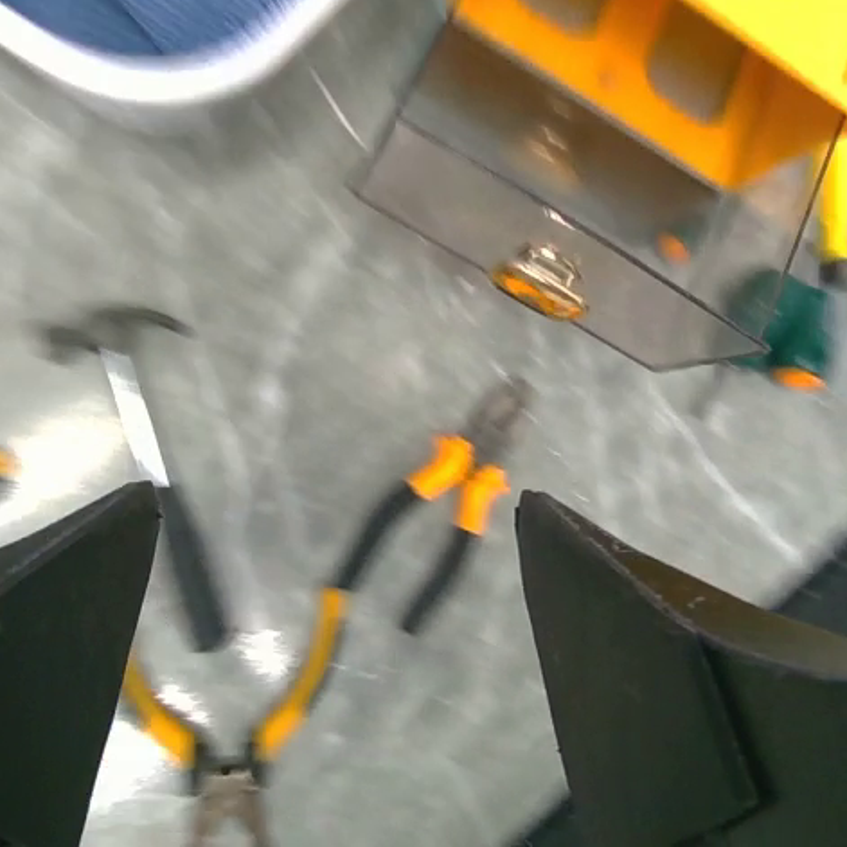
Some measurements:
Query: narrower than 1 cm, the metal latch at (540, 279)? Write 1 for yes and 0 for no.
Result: 0
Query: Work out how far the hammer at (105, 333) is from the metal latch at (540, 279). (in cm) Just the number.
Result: 19.4
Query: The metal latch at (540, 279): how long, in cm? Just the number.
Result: 3.3
